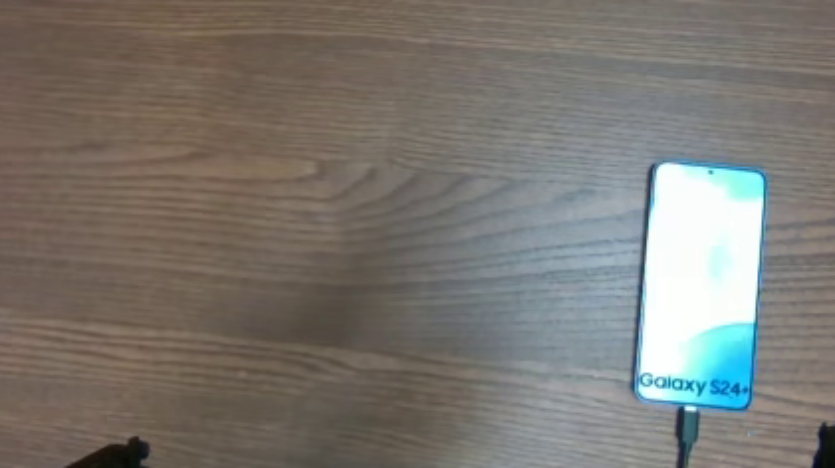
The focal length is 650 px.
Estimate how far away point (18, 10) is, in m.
0.447
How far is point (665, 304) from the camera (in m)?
0.418
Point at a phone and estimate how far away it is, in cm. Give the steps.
Pixel: (705, 217)
Opposite edges: (692, 404), (711, 165)
Apparent size = sqrt((711 - 692)^2 + (404 - 165)^2) = 240 px
Actual size ≈ 15.6 cm
Distance from the camera = focal length * actual size / apparent size = 650 * 15.6 / 240 = 42.2 cm
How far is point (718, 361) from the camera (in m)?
0.414
